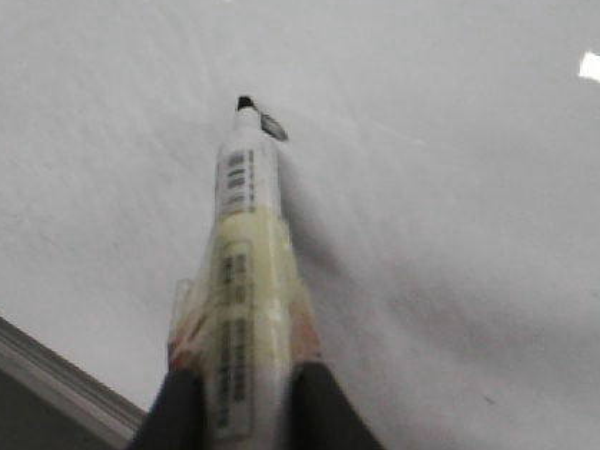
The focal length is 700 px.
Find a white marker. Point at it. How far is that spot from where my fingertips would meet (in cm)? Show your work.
Where the fingertips would meet: pixel (244, 420), depth ≈ 11.7 cm
White marker: pixel (242, 323), depth ≈ 11.3 cm
Forward = object depth − fingertip depth = 11.3 − 11.7 = -0.4 cm
Right of the fingertips ≈ 0.0 cm
Down from the fingertips ≈ -1.7 cm
Total distance = √(forward² + right² + down²) = √((-0.4)² + 0.0² + (-1.7)²) = 1.7 cm
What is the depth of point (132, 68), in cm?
20.0
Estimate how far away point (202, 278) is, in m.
0.129
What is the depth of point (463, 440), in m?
0.181
